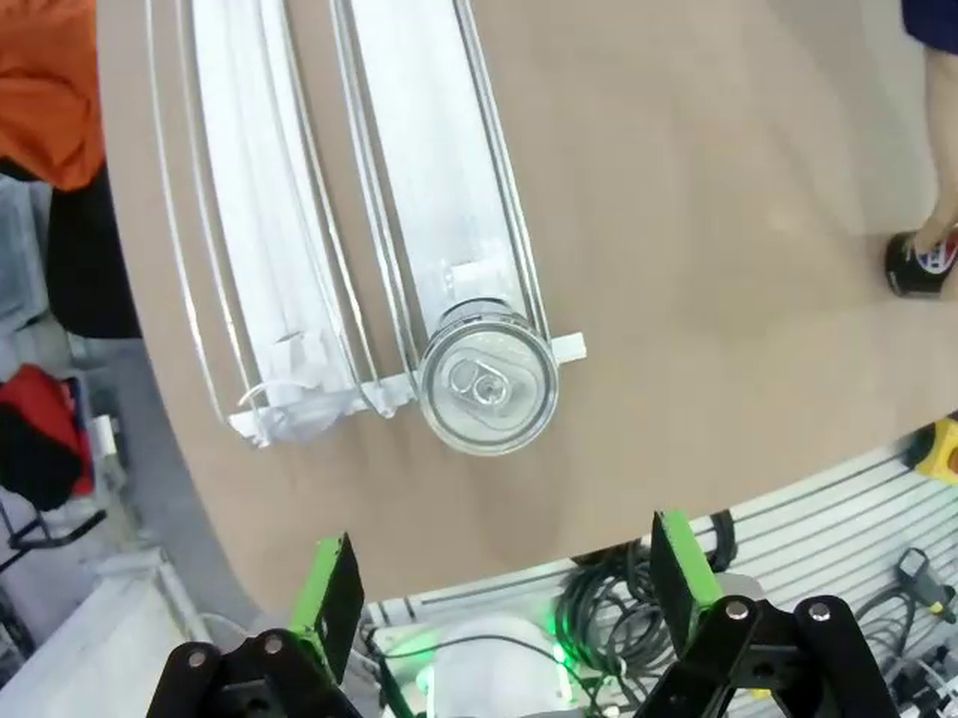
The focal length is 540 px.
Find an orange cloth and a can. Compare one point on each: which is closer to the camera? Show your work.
Orange cloth: pixel (51, 133), depth ≈ 63.2 cm
Can: pixel (490, 370), depth ≈ 20.8 cm
Depths: 20.8 < 63.2
Closer: can
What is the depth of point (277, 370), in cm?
34.2
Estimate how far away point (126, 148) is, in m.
0.32
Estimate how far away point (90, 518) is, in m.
1.25
